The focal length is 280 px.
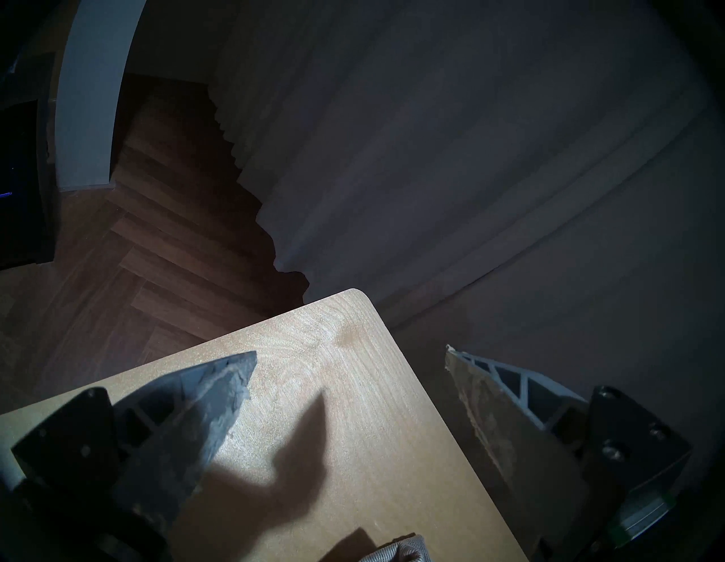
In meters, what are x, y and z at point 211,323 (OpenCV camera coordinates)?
(-0.506, 0.154, 0.925)

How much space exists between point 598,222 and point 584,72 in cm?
35.0

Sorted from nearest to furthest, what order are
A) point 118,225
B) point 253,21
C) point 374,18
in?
1. point 374,18
2. point 118,225
3. point 253,21

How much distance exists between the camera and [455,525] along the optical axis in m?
0.219

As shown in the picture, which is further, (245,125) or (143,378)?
(245,125)

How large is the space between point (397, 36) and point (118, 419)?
102.3 centimetres

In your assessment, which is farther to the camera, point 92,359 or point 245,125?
point 245,125

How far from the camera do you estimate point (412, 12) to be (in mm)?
672

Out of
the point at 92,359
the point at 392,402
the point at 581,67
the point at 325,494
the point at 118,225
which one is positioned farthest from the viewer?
the point at 118,225

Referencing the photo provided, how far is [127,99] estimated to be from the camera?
1129 mm

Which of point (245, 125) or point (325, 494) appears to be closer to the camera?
point (325, 494)

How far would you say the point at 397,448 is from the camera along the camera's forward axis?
0.760 feet

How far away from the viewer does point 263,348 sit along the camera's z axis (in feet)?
0.682

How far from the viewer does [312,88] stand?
961mm

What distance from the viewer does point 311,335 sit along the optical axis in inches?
9.48

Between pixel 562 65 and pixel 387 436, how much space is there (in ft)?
2.697

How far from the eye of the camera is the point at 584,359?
60.6cm

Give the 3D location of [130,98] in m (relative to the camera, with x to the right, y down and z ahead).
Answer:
(-1.175, -0.942, 1.150)

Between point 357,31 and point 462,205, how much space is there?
682 mm

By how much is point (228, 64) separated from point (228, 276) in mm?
1169

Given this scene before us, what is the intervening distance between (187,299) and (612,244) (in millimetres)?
1231

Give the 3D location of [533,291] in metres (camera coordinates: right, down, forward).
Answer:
(0.447, 0.032, 0.662)

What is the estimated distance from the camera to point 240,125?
1317mm
